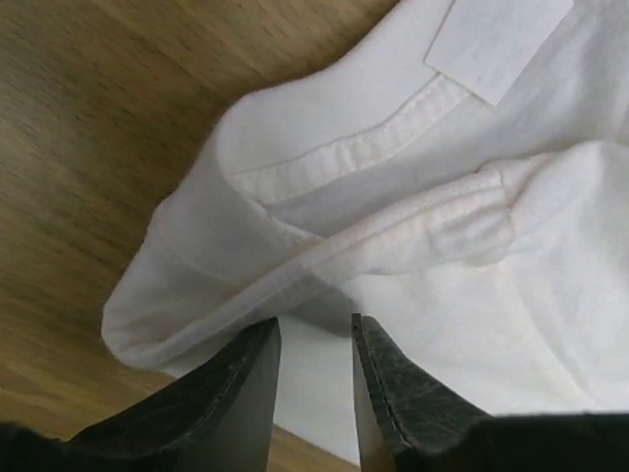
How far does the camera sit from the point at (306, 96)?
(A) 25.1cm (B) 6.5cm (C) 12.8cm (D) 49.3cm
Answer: (C) 12.8cm
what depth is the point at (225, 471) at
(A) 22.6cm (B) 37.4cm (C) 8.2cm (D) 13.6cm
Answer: (C) 8.2cm
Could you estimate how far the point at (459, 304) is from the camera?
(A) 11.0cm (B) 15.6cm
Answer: (B) 15.6cm
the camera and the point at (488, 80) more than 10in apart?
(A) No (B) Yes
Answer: (A) No
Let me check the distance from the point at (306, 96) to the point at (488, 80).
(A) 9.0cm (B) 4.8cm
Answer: (B) 4.8cm
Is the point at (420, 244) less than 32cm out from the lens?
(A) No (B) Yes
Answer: (B) Yes
